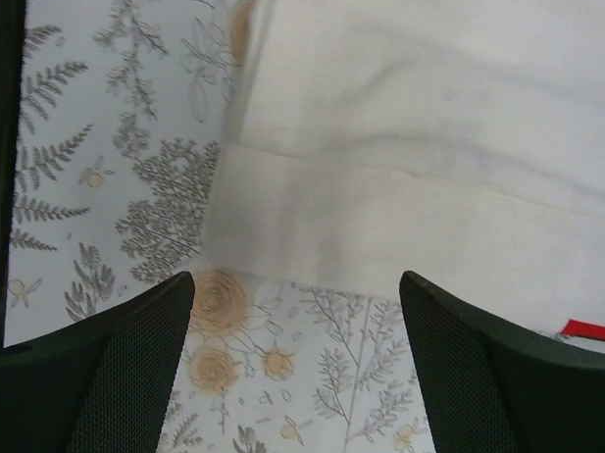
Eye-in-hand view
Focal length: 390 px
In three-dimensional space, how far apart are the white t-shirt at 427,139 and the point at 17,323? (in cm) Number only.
24.9
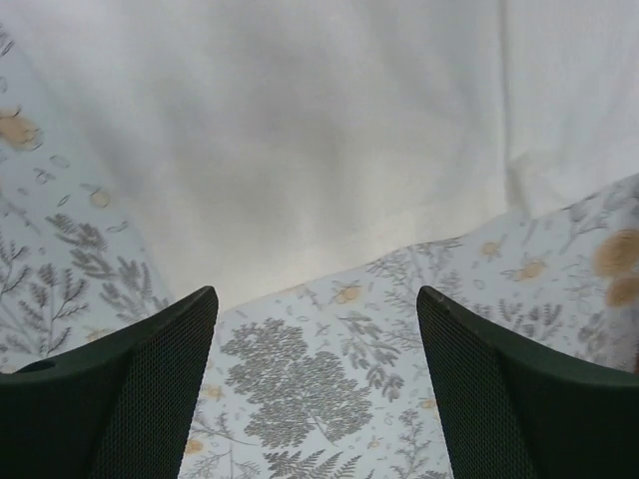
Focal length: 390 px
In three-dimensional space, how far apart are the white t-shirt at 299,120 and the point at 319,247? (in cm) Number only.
7.9
